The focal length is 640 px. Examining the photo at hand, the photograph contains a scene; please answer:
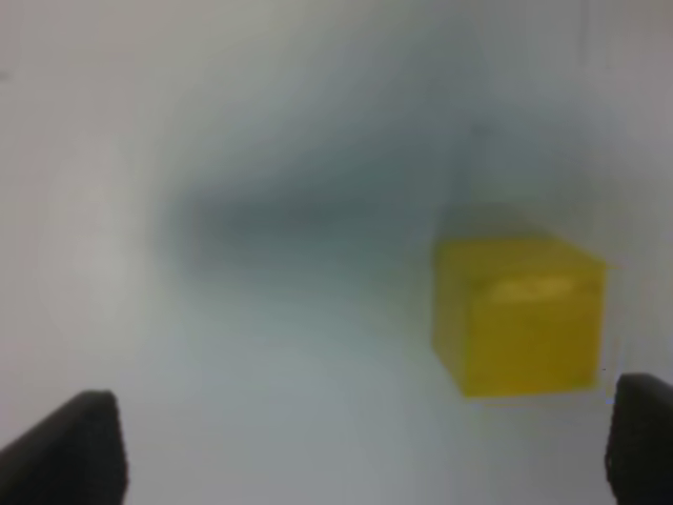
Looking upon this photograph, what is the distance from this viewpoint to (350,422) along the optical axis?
23.7 cm

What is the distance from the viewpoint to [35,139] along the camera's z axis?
20.8 centimetres

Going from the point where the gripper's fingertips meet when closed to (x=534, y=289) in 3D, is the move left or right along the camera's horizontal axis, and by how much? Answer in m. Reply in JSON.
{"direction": "right", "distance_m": 0.056}

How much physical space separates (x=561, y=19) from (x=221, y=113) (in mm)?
118

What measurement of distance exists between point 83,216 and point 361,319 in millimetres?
101

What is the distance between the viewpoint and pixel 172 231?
21.7cm

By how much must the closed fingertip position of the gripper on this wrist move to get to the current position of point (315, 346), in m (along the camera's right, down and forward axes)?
(-0.011, 0.004, 0.110)

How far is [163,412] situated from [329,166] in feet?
0.345

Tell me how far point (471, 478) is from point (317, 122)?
0.145 metres

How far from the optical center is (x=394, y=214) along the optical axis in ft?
0.736

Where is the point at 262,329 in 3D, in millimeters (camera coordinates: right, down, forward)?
(-27, 27, 227)

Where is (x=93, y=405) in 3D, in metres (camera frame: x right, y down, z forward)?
(-0.041, 0.025, 0.108)

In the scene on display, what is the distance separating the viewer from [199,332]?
0.225 meters

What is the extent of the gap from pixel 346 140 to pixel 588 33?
8.9 cm

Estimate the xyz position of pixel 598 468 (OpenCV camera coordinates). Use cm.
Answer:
(10.1, 8.4, 25.1)

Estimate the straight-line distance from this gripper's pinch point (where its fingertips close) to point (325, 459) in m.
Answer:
0.127

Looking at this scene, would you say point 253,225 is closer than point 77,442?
No

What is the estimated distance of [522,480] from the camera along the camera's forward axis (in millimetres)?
249

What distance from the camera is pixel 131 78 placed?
8.15 inches

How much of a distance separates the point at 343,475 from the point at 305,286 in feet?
0.242

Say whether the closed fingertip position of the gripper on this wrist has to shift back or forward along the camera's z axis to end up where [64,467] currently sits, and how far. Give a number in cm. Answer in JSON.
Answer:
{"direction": "back", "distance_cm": 2.3}

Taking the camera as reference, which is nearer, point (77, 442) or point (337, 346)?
point (77, 442)

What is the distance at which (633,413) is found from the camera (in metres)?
0.110

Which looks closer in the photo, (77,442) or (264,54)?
(77,442)

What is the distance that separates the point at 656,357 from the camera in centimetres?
24.5
